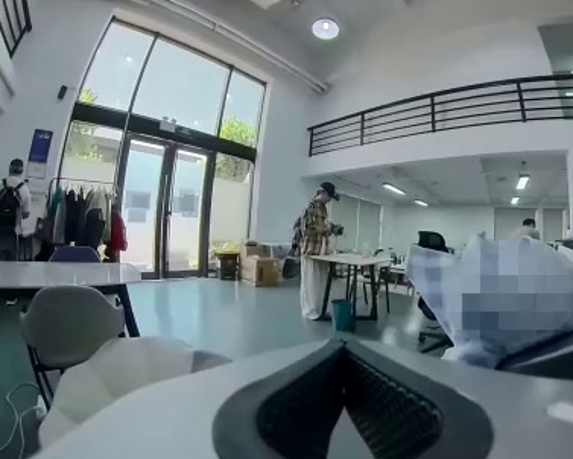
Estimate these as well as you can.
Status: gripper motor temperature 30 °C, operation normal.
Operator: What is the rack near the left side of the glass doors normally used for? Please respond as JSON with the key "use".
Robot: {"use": "hanging clothes"}
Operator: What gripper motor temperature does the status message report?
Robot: The status message reports a gripper motor temperature of 30 °C.
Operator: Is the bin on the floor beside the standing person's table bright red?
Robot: No, the bin on the floor beside that table is teal-blue rather than red.
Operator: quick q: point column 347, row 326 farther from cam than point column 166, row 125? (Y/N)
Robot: N
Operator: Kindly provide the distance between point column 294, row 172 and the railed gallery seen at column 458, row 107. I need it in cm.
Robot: 365
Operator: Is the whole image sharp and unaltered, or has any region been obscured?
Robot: A region on the right side of the image has been obscured by pixelation.
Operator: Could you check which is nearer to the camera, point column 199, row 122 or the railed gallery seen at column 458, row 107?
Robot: railed gallery seen at column 458, row 107
